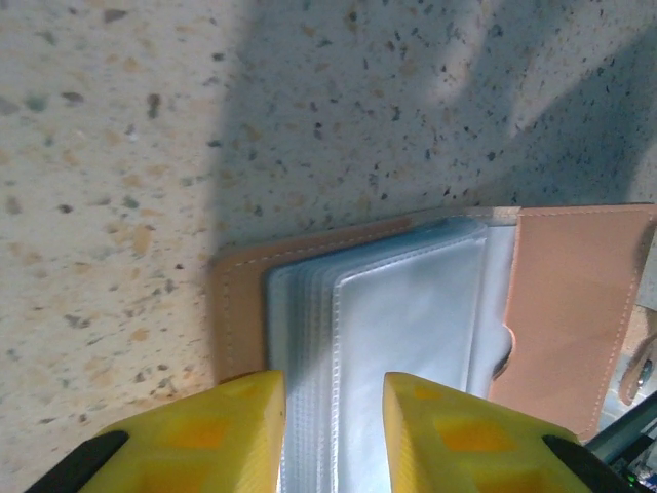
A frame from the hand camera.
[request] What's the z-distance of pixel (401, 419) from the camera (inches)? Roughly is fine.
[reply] 3in
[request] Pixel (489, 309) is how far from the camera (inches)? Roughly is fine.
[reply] 5in
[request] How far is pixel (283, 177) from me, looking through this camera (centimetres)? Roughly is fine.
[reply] 9cm
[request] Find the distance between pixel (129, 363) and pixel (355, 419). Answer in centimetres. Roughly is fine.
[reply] 6cm
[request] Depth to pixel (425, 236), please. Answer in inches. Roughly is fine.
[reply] 4in
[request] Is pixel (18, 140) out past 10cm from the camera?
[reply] No
